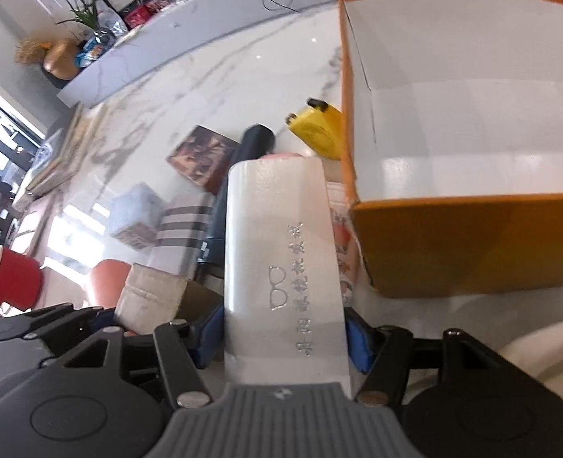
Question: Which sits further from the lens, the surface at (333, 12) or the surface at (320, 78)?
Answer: surface at (333, 12)

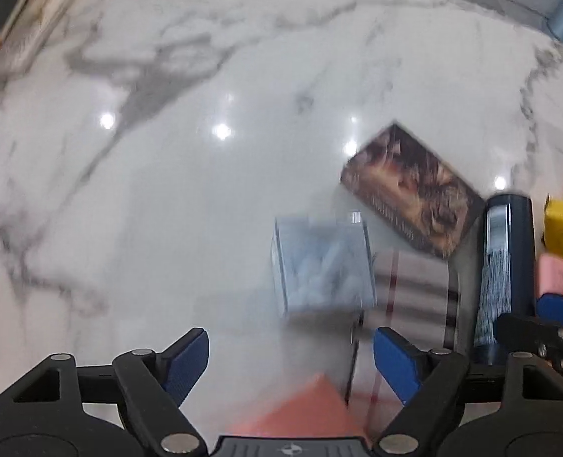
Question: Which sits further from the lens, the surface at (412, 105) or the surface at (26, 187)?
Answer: surface at (412, 105)

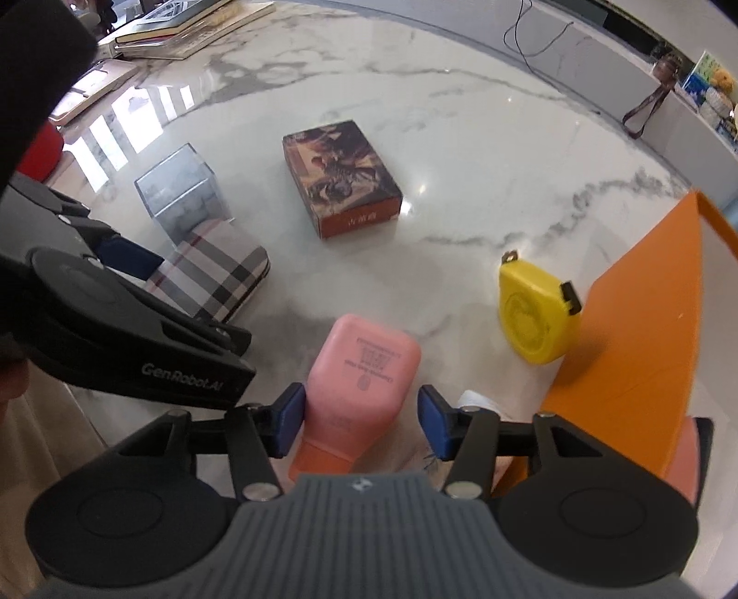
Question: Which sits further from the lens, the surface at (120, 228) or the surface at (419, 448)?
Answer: surface at (120, 228)

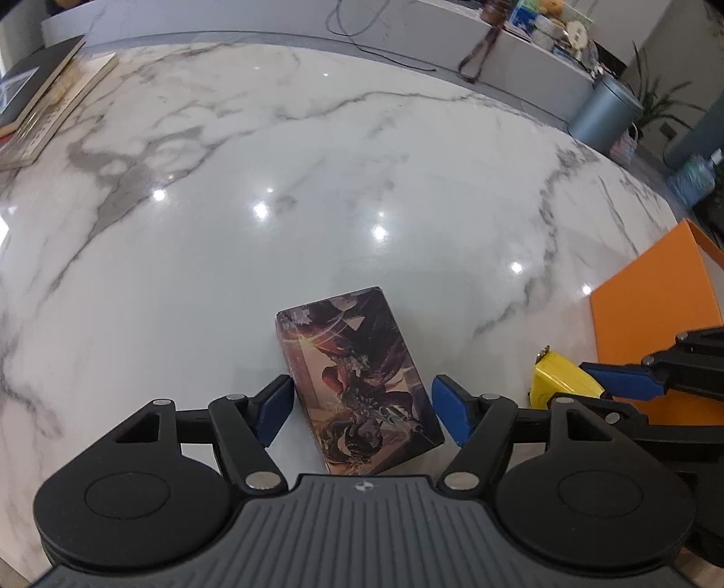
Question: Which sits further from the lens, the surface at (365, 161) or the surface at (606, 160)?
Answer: surface at (606, 160)

